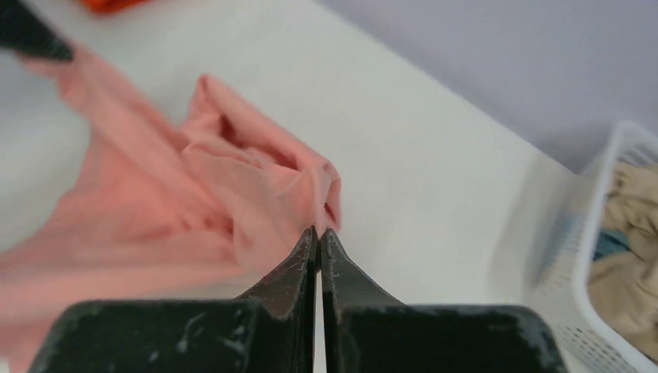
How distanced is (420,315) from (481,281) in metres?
0.421

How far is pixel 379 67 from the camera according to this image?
52.6 centimetres

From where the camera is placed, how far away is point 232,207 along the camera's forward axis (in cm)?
27.2

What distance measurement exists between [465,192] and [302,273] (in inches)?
16.47

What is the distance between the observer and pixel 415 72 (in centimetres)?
54.6

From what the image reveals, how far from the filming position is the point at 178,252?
295 millimetres

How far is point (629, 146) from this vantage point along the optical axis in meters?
0.468

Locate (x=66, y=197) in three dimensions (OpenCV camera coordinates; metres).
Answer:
(-0.245, 0.008, 0.308)

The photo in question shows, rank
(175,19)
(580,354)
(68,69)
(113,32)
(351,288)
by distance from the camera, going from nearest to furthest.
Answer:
(351,288) → (68,69) → (580,354) → (113,32) → (175,19)

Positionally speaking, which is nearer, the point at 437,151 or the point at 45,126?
the point at 45,126

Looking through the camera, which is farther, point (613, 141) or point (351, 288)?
point (613, 141)

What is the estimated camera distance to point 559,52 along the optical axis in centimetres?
45.9

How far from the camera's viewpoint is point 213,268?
297 mm

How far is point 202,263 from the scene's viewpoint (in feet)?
0.971

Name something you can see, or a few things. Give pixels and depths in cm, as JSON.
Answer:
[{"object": "pink shirt", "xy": [194, 194], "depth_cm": 29.3}]

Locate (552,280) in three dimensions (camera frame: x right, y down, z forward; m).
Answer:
(0.255, 0.104, 0.378)

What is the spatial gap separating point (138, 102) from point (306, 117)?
8.05 inches

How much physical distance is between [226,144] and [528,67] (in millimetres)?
457
